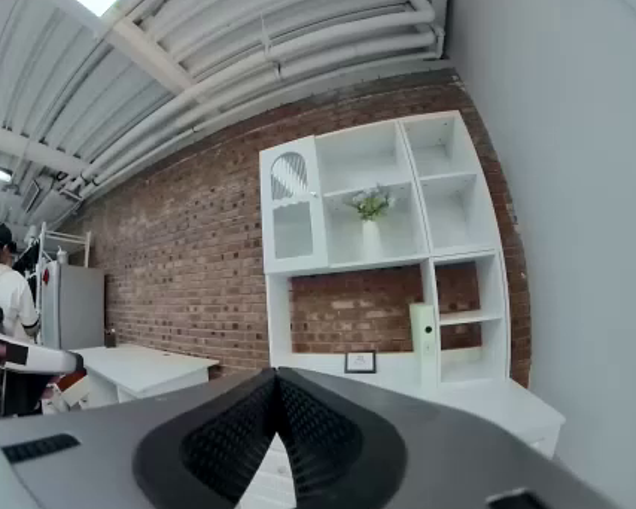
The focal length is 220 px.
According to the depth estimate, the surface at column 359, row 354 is 3.6 feet from the camera.
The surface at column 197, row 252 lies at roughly 5.1 feet from the camera.
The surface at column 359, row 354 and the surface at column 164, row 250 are 5.7 feet apart.
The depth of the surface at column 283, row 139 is 5.0 feet.
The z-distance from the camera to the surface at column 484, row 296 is 3.1 feet.
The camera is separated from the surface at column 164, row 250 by 5.5 feet.
